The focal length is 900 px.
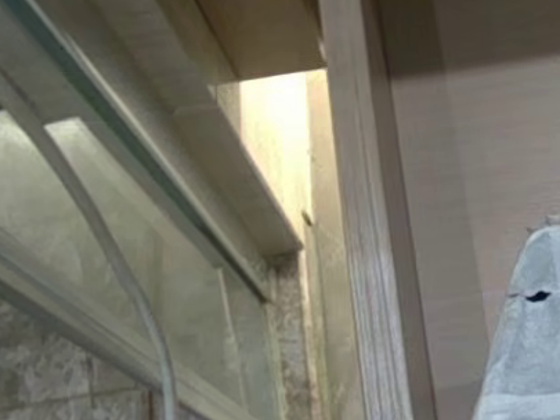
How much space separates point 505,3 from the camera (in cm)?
49.9

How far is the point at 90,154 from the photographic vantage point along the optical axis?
1.428 feet

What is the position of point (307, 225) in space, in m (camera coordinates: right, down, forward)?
(0.023, 0.013, 0.705)

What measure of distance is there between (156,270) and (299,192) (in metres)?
0.232

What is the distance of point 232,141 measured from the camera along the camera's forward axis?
0.549 m

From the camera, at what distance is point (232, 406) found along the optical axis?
531mm

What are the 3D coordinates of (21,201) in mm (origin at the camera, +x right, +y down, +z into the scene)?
(-90, -2, 350)

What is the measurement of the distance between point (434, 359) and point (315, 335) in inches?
9.75

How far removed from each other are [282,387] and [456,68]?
0.272 m

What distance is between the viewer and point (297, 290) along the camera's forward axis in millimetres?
676

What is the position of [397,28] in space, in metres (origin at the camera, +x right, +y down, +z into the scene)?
(0.067, -0.102, 0.509)

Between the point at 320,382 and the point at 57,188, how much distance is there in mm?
318

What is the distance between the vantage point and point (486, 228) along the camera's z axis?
0.447 meters

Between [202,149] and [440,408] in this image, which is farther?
[202,149]

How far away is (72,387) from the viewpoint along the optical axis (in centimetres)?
69.6

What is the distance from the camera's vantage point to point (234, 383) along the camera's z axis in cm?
55.7

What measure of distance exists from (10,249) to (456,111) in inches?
9.71

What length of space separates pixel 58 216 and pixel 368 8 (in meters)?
0.161

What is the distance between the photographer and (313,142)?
2.511 feet
